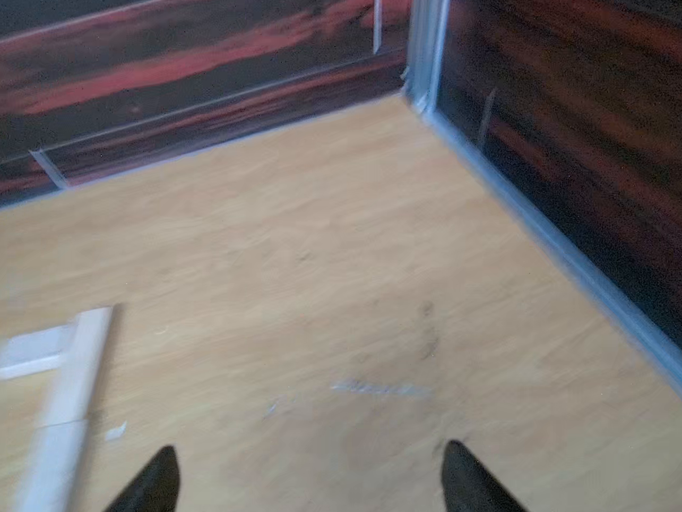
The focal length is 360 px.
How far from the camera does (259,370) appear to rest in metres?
0.260

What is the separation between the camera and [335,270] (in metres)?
0.319

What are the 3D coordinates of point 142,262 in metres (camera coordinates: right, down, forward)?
(-0.198, 0.006, 0.335)

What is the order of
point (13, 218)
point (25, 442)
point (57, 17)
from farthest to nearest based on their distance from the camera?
point (13, 218)
point (57, 17)
point (25, 442)

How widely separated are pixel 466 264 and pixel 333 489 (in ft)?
0.642

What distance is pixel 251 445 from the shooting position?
0.227m

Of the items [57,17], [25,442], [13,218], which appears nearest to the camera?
[25,442]

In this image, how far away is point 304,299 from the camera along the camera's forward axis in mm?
299

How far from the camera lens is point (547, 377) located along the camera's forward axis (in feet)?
0.834

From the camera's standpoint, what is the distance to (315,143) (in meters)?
0.453

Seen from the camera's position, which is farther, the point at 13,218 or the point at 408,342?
the point at 13,218

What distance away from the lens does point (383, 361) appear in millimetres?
263

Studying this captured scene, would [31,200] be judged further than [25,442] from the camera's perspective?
Yes

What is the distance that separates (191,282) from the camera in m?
0.315

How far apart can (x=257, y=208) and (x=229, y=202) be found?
0.037 m

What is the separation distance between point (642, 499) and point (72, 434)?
1.123ft

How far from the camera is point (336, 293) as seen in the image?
11.92 inches

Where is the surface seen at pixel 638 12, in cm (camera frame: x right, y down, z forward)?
(20.1, -15.5, 26.9)

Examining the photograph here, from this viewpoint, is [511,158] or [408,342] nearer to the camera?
[408,342]

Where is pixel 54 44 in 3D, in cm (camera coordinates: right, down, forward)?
(-29.1, -20.1, 33.3)

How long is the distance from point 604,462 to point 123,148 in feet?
1.732

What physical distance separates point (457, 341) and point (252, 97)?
360 millimetres
